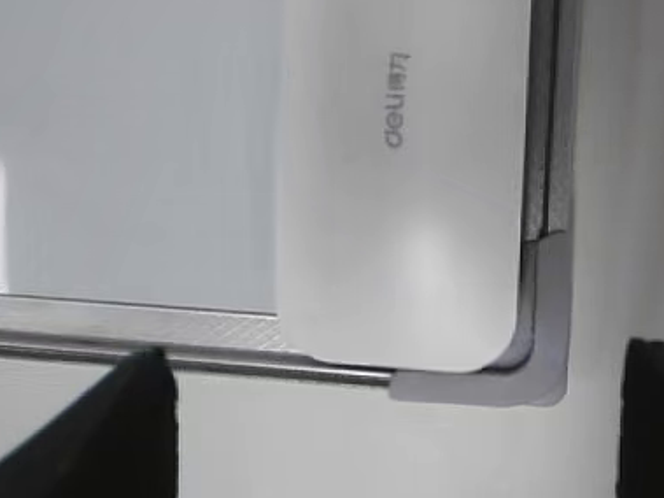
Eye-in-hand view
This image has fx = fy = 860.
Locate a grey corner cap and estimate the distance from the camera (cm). (538, 342), 22.6 cm
